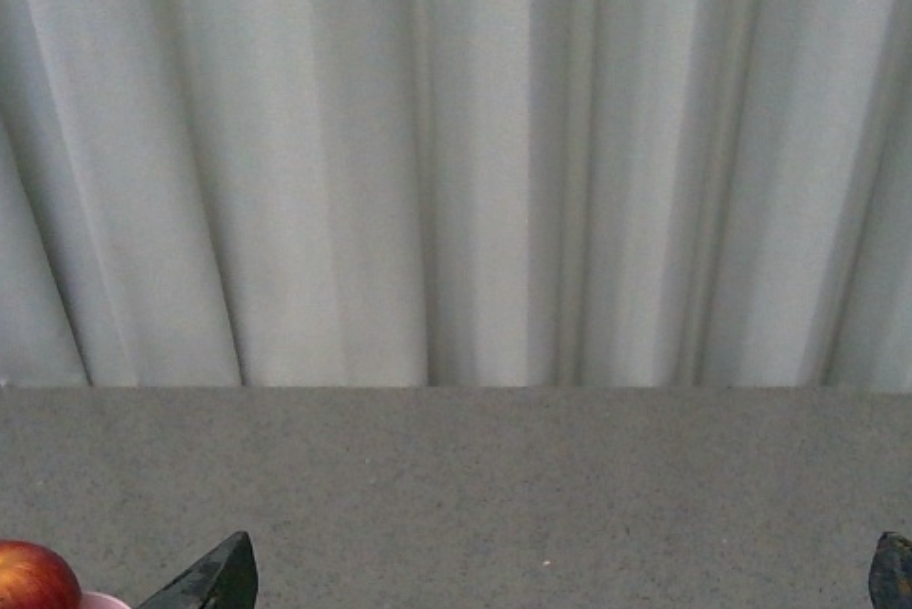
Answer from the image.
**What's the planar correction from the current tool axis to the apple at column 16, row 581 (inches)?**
Move 8.9 in left and 7.2 in down.

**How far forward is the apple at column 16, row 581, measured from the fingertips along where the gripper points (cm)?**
That'd be 17.5 cm.

